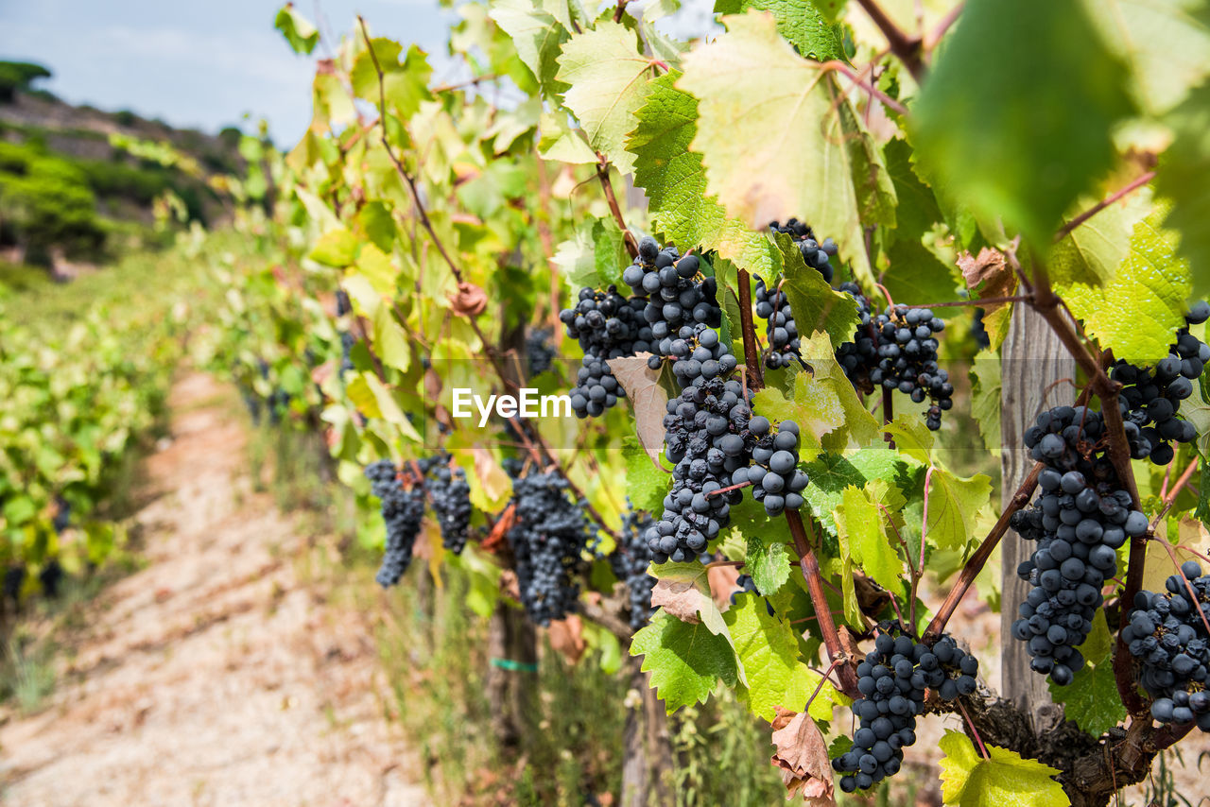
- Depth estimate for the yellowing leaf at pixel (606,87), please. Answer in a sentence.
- In camera coordinates, the yellowing leaf at pixel (606,87) has a depth of 59.2 centimeters.
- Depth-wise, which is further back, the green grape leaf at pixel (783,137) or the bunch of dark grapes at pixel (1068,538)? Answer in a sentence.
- Between the green grape leaf at pixel (783,137) and the bunch of dark grapes at pixel (1068,538), the greater distance from the camera belongs to the bunch of dark grapes.
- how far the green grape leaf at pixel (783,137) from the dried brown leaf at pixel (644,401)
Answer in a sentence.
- The direct distance between the green grape leaf at pixel (783,137) and the dried brown leaf at pixel (644,401) works out to 26.2 centimeters.
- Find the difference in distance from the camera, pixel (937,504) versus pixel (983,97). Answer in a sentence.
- Compared with pixel (983,97), pixel (937,504) is farther from the lens by 31.0 centimeters.
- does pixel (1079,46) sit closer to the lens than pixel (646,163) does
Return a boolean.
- True
